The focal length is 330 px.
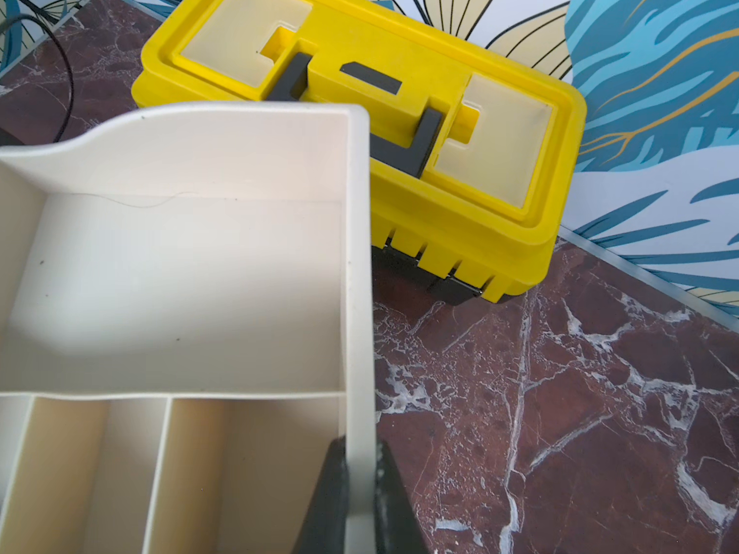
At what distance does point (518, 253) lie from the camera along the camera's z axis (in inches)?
9.22

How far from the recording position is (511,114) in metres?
0.261

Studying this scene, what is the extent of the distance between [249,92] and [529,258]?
0.236 meters

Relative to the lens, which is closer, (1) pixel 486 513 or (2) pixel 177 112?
(2) pixel 177 112

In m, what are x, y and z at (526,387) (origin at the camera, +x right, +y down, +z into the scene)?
(0.178, 0.116, 0.386)

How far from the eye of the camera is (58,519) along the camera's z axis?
119 mm

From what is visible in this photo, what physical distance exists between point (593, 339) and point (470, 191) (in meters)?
0.291

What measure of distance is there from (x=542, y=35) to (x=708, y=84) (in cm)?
13.5

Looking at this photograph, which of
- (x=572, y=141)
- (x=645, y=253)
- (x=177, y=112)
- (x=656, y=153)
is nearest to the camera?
(x=177, y=112)

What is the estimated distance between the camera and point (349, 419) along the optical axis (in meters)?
0.085

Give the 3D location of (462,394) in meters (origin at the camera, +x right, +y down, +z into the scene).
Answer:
(0.103, 0.122, 0.376)

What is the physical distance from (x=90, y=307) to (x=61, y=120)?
0.447 m

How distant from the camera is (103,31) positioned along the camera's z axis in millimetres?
461

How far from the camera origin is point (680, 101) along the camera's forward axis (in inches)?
11.48

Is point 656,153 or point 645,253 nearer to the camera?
point 656,153

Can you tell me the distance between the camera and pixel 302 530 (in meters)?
0.066

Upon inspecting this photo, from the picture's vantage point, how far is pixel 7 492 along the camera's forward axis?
0.102 m

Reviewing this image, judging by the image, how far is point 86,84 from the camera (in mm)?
435

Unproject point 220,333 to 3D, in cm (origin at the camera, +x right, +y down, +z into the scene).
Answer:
(-6.6, 2.3, 14.4)

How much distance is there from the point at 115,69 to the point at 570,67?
0.573 meters

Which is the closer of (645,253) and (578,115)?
(578,115)

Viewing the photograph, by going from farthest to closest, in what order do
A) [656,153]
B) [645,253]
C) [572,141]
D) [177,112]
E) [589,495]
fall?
[645,253] > [589,495] > [656,153] > [572,141] > [177,112]

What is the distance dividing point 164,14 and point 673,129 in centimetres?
68.1
